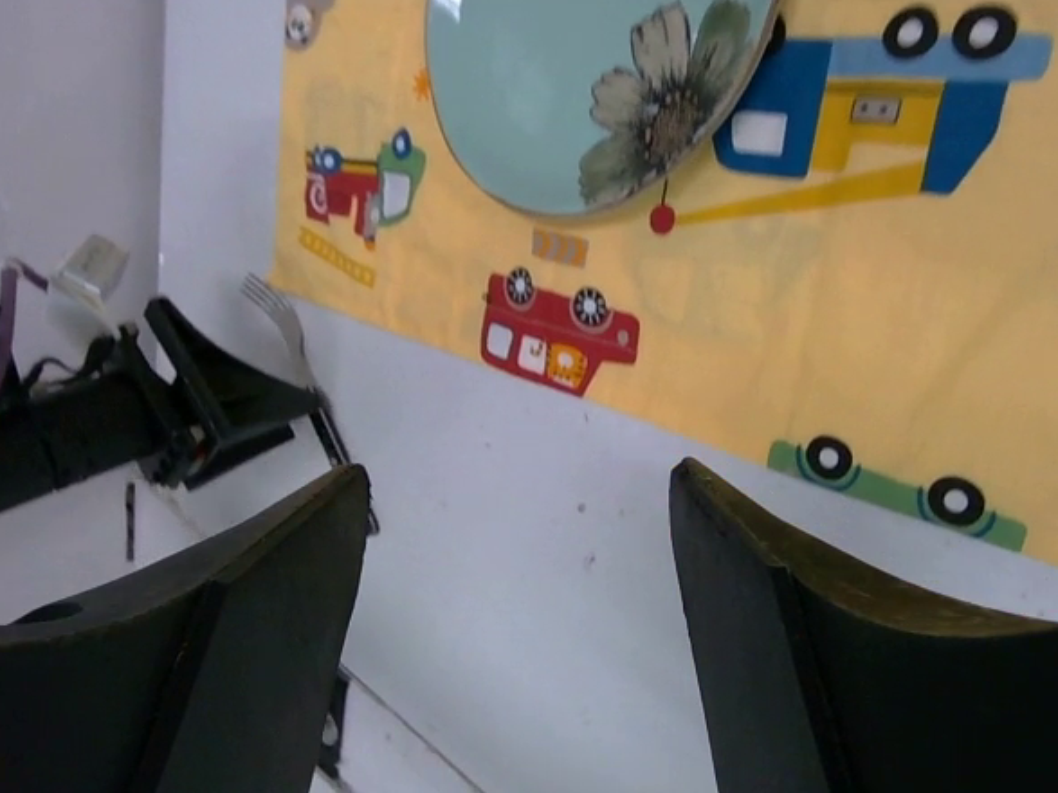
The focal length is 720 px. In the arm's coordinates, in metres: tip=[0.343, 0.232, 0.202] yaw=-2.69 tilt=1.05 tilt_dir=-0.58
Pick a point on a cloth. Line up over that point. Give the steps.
Cloth: pixel (860, 298)
Spot straight below the gripper: (823, 419)
Error right in the picture ≈ 0.014 m
Error up in the picture ≈ 0.045 m
Picture right, in the arm's axes = (cos(yaw), sin(yaw)) = (cos(-2.69), sin(-2.69)) = (-0.900, -0.436)
Picture up, in the arm's axes = (-sin(yaw), cos(yaw)) = (0.436, -0.900)
Move = error right × picture right + error up × picture up = 0.014 × (-0.900, -0.436) + 0.045 × (0.436, -0.900) = (0.007, -0.047) m
New position = tip + move = (0.343, 0.232) + (0.007, -0.047) = (0.350, 0.185) m
Distance to move = √(0.007² + (-0.047)²) = 0.048 m
Lined up to begin with (within 0.02 m)? 0.048 ≥ 0.02, so no
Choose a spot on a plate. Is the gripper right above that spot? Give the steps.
Plate: pixel (584, 63)
Spot straight below the gripper: (823, 419)
Error right in the picture ≈ -0.103 m
Error up in the picture ≈ 0.160 m
Picture right, in the arm's axes = (cos(yaw), sin(yaw)) = (cos(-2.69), sin(-2.69)) = (-0.900, -0.436)
Picture up, in the arm's axes = (-sin(yaw), cos(yaw)) = (0.436, -0.900)
Move = error right × picture right + error up × picture up = -0.103 × (-0.900, -0.436) + 0.160 × (0.436, -0.900) = (0.162, -0.099) m
New position = tip + move = (0.343, 0.232) + (0.162, -0.099) = (0.505, 0.133) m
Distance to move = √(0.162² + (-0.099)²) = 0.190 m
Lined up (within 0.02 m)? 0.190 ≥ 0.02, so no
